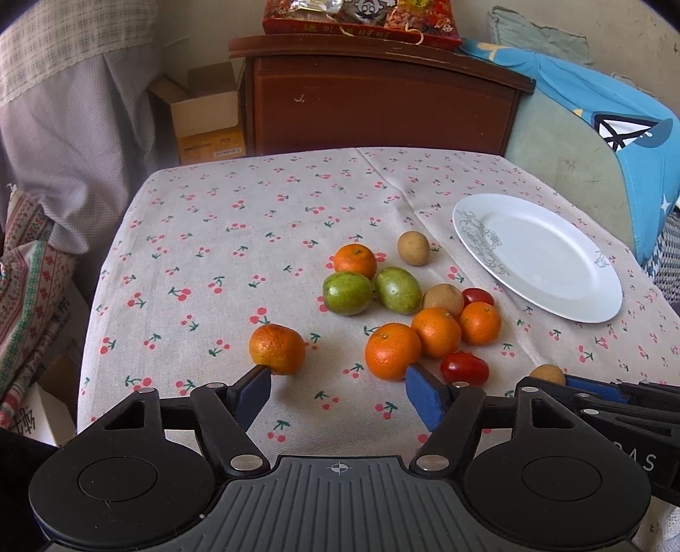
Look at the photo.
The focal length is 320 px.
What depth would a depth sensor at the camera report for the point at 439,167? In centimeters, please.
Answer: 40.5 cm.
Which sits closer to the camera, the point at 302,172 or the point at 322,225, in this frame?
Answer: The point at 322,225.
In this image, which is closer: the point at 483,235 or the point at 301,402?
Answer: The point at 301,402.
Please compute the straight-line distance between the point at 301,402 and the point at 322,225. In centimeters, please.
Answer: 16.9 cm.
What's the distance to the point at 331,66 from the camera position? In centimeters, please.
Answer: 35.0 cm.
